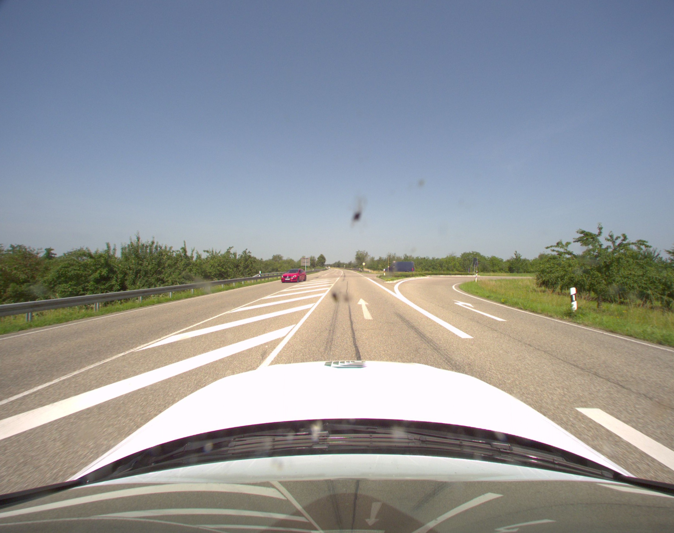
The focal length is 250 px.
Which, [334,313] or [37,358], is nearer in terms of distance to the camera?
[37,358]

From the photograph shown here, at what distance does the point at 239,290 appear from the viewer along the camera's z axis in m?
18.4

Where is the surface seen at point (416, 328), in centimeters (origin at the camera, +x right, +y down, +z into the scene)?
(193, 162, 655)

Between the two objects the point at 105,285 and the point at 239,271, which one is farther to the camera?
the point at 239,271

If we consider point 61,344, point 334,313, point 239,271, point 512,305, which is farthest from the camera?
point 239,271

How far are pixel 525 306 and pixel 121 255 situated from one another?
87.5 feet

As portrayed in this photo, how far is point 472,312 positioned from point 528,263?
64.3 meters

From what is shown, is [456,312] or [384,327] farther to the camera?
[456,312]

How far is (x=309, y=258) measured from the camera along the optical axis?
222ft

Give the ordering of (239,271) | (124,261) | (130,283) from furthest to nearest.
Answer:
(239,271)
(124,261)
(130,283)

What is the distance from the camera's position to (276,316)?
8.10m

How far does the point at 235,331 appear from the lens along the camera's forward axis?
6273mm

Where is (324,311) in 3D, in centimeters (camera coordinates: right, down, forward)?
(-59, 161, 882)

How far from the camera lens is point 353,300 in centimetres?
1184

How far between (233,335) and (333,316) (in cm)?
306

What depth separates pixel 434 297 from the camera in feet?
42.8

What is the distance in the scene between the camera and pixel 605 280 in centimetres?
1372

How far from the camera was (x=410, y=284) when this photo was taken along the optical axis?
22620 mm

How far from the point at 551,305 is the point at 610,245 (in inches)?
380

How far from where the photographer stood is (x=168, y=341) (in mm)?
5395

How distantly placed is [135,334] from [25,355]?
1658 millimetres

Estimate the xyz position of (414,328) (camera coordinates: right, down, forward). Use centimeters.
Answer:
(188, 162, 655)

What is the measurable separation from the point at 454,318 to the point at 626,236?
14356 millimetres
